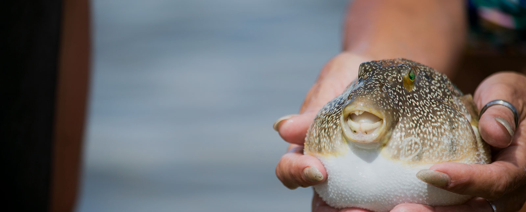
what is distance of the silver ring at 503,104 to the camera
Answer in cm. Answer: 43.9cm
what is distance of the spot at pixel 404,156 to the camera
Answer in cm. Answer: 39.4cm
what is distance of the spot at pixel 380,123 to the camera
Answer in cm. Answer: 39.4cm
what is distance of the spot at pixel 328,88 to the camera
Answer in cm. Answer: 51.1cm
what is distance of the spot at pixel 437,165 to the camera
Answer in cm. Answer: 39.1cm
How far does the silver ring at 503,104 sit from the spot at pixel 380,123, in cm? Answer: 9.0cm
